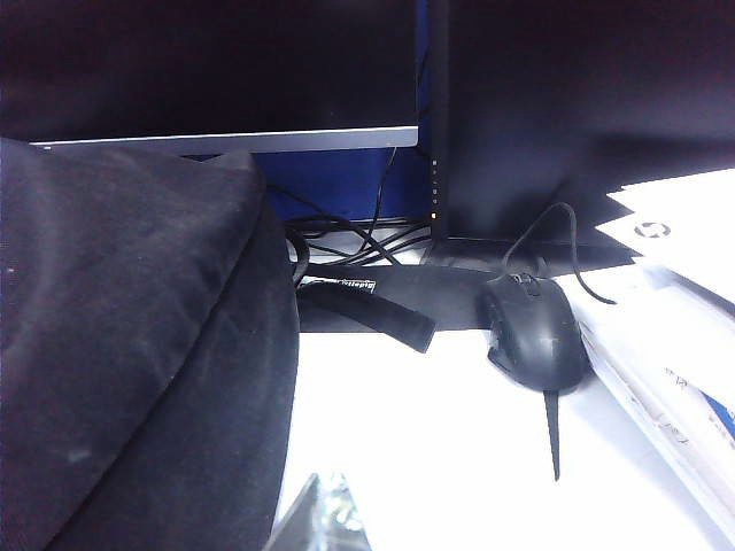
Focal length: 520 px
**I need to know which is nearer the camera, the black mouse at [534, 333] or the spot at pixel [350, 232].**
the black mouse at [534, 333]

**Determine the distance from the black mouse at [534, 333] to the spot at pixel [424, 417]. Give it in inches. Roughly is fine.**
4in

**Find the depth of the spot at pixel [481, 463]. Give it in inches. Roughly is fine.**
12in

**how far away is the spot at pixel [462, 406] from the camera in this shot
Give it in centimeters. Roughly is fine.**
35cm

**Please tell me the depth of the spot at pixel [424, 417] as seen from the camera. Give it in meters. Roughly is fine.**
0.34m

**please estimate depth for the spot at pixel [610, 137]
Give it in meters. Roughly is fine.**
0.43m

